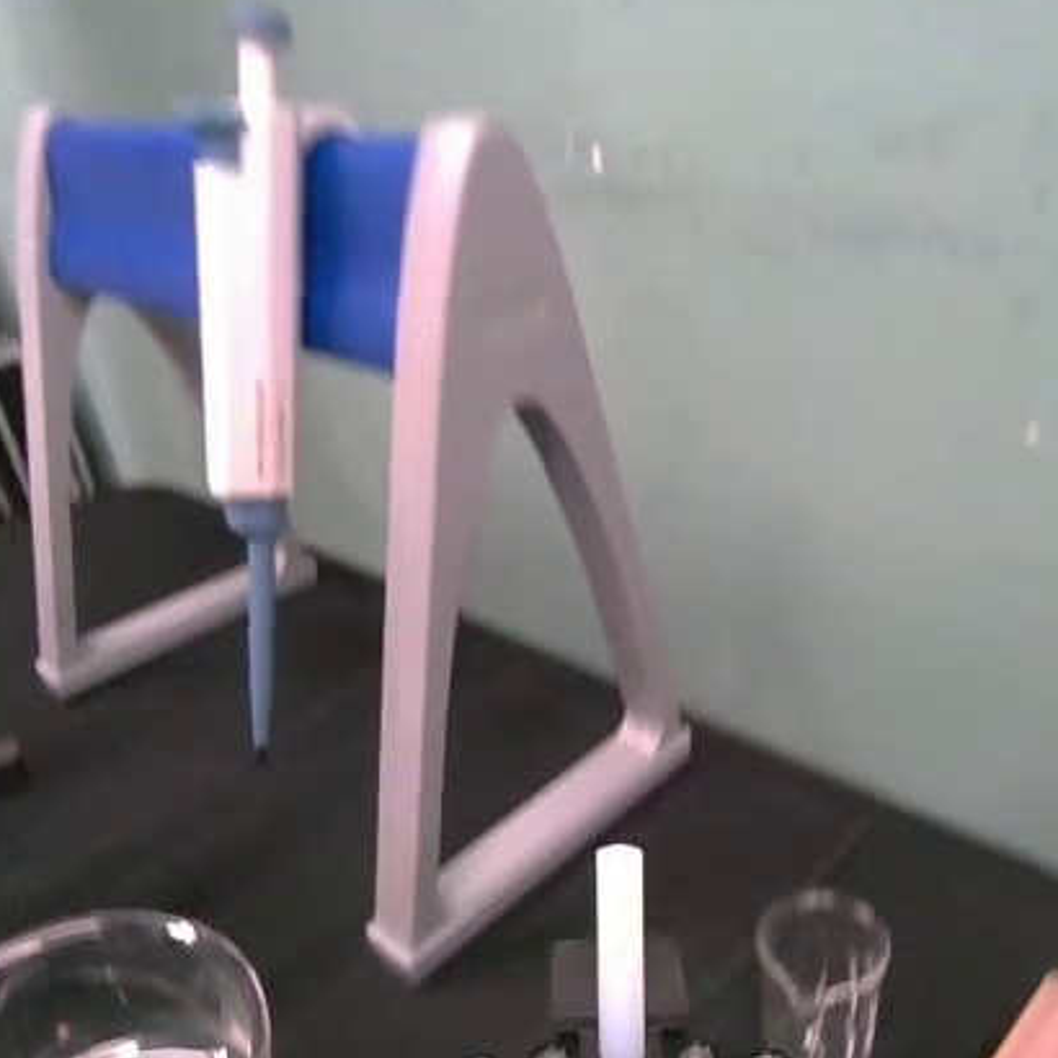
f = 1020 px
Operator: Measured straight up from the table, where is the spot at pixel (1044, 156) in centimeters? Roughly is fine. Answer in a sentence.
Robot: It's 21 cm up.
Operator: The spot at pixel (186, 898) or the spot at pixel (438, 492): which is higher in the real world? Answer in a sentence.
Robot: The spot at pixel (438, 492) is higher.
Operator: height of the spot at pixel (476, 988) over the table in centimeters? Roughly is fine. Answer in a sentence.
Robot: Its height is 0 cm.
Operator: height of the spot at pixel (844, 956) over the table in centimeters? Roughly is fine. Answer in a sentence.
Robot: It's 3 cm up.
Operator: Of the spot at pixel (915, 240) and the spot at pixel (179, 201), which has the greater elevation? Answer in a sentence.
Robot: It's the spot at pixel (179, 201).
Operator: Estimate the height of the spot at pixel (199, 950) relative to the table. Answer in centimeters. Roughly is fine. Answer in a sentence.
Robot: It's 12 cm up.
